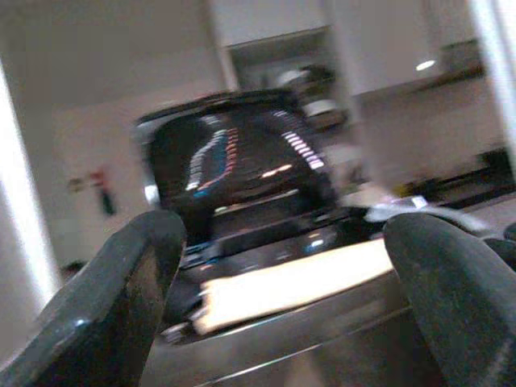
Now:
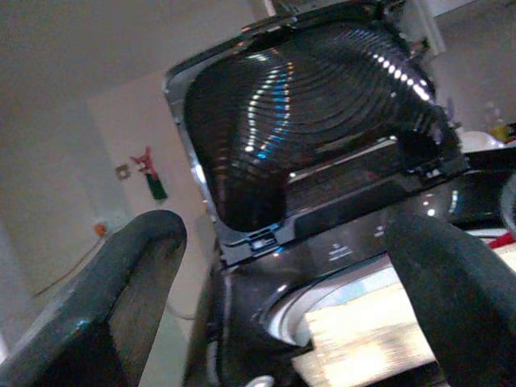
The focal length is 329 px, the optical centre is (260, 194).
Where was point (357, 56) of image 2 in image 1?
[277, 132]
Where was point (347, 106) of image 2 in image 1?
[265, 165]
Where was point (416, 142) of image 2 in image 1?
[310, 195]
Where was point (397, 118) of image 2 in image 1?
[298, 178]
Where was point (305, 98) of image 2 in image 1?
[238, 156]
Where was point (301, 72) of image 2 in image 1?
[237, 137]
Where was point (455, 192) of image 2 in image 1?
[330, 232]
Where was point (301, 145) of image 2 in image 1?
[230, 188]
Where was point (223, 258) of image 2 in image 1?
hidden
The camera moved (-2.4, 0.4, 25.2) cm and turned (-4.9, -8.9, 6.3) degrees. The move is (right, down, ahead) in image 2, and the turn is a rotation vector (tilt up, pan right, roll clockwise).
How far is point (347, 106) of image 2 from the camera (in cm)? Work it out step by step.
Same point in image 1: (265, 165)
Lens distortion: small
Corrected for the turn = (265, 165) rotated by (4.9, 8.9, -6.3) degrees = (312, 133)
Disparity in x = 312 − 347 = -35 px
Pixels from centre = 312 − 260 = 52 px
Depth = (focal length × move right − pixels from centre × move ahead) / disparity = (329 × (-2.4) − 52 × 25.2) / (-35) = (-789.6 − 1310.4) / (-35) = -2100 / (-35) = 60.0 cm
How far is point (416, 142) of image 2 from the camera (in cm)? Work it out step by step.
Same point in image 1: (310, 195)
Lens distortion: small
Corrected for the turn = (310, 195) rotated by (4.9, 8.9, -6.3) degrees = (362, 158)
Disparity in x = 362 − 416 = -54 px
Pixels from centre = 362 − 260 = 102 px
Depth = (focal length × move right − pixels from centre × move ahead) / disparity = (329 × (-2.4) − 102 × 25.2) / (-54) = (-789.6 − 2570.4) / (-54) = -3360 / (-54) = 62.2 cm
